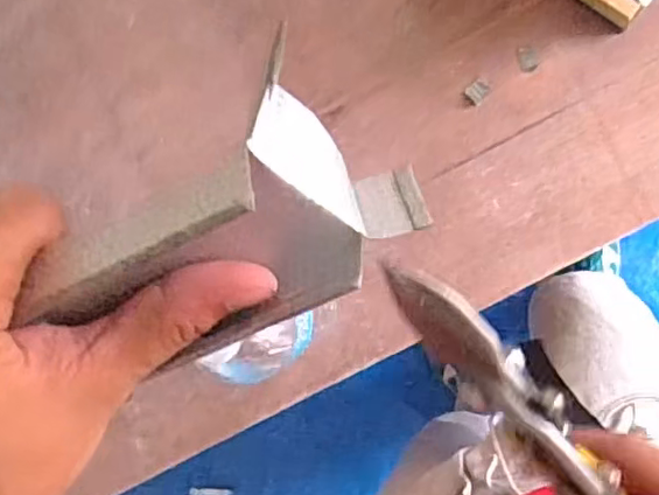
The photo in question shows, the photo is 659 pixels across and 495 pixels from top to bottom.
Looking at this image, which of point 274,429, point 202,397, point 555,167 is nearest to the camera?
point 555,167

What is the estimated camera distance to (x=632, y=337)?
634mm

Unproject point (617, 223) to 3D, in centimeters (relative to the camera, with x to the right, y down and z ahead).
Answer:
(27.7, -2.3, 66.1)

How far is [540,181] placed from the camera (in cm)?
66.9

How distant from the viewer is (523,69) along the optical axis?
661 millimetres

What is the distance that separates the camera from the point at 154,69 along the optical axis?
733 millimetres

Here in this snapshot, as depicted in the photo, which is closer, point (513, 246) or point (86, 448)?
point (86, 448)

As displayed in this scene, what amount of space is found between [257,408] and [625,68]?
492 mm

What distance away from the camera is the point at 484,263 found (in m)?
0.68

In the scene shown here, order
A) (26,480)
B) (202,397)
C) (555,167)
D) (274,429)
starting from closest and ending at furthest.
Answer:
1. (26,480)
2. (555,167)
3. (202,397)
4. (274,429)

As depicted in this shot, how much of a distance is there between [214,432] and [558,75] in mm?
493

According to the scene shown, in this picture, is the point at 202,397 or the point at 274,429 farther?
the point at 274,429

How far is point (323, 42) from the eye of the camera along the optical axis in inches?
27.64

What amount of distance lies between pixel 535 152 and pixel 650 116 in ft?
0.38

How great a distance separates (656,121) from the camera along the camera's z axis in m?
0.65

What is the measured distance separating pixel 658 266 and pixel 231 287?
4.303 feet

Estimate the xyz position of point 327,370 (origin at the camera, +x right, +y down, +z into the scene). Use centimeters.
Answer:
(-0.1, 12.1, 71.6)

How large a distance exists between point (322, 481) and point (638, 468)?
137.1 centimetres

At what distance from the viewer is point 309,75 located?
0.70 metres

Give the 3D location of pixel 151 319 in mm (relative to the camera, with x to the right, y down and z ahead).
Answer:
(-48, 19, 204)

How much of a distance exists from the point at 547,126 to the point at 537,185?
5.7 cm

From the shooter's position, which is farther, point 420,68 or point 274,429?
point 274,429

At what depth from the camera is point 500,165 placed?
669 mm
